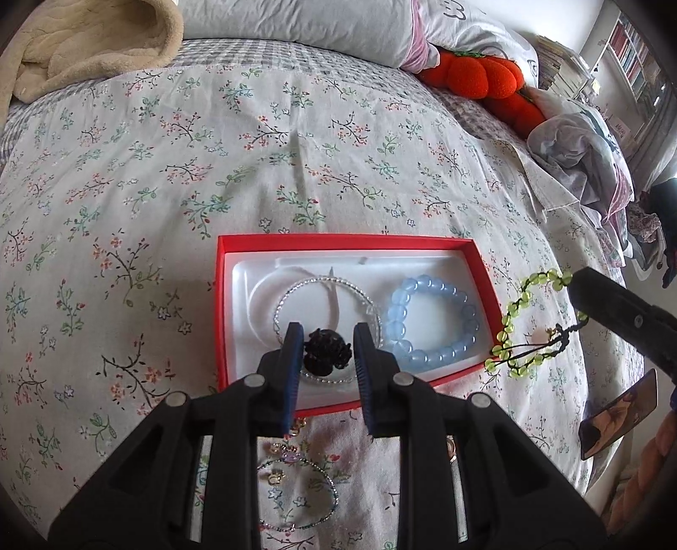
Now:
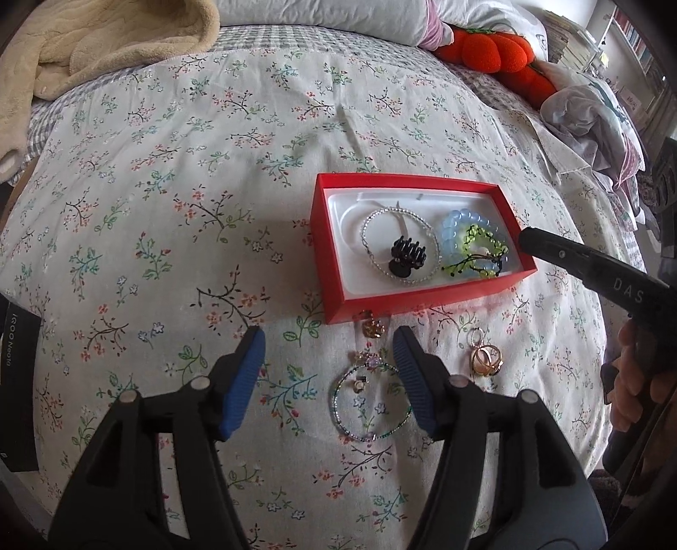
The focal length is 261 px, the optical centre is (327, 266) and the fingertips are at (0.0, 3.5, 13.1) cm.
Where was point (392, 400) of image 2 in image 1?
[313, 494]
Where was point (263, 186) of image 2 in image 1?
[180, 236]
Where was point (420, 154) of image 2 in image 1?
[381, 194]
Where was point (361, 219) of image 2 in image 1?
[276, 294]
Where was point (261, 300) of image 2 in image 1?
[166, 377]
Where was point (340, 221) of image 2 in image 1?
[250, 295]
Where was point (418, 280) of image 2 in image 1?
[344, 378]
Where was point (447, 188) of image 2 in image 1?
[402, 248]
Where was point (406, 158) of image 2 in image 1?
[362, 200]
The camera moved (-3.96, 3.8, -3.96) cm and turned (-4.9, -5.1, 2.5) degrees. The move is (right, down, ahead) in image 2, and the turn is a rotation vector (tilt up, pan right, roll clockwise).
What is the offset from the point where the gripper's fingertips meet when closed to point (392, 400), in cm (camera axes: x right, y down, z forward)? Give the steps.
Same point in image 1: (313, 494)
Lens distortion: too large to triangulate
Depth by eye ≈ 17.1 cm
Right of the camera ≈ 4.8 cm
Down from the camera ≈ 9.9 cm
Offset = (right, down, depth) − fingertips = (4.8, 9.9, 17.1) − (0.0, 3.5, 13.1) = (4.8, 6.4, 4.0) cm
Between the fingers? no
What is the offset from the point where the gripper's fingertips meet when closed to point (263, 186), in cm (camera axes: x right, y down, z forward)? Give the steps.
Same point in image 1: (180, 236)
Lens distortion: too large to triangulate
Depth by eye ≈ 22.2 cm
Right of the camera ≈ -5.7 cm
Down from the camera ≈ -7.2 cm
Offset = (right, down, depth) − fingertips = (-5.7, -7.2, 22.2) − (0.0, 3.5, 13.1) = (-5.7, -10.7, 9.1) cm
Between the fingers? no
